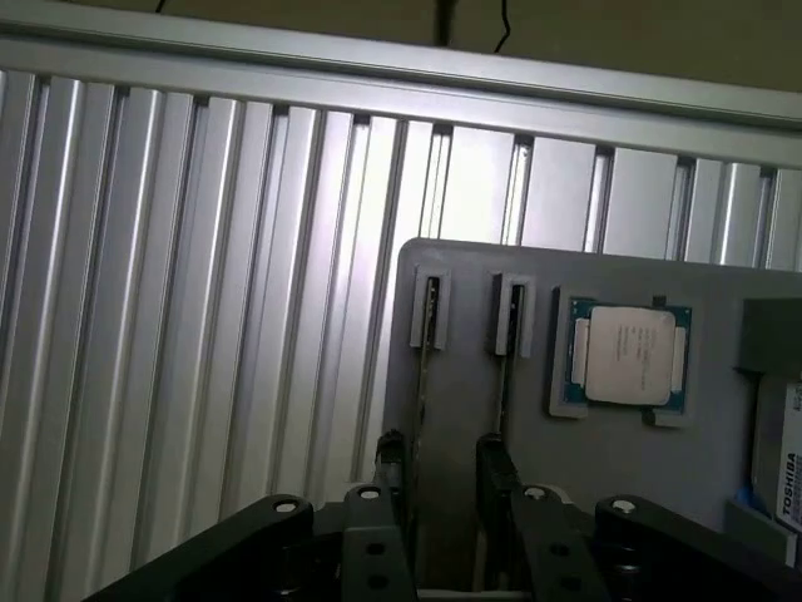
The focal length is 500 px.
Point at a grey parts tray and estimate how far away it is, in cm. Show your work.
Location: (683, 460)
Edges: (385, 408), (748, 442)
Size in pixels = √((748 − 385)² + (442 − 408)²) = 365 px
Actual size ≈ 16.9 cm
Distance from the camera = focal length × actual size / size in pixels = 500 × 16.9 / 365 = 23.2 cm
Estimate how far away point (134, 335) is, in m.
0.24
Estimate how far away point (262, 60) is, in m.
0.24
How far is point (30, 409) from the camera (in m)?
0.24
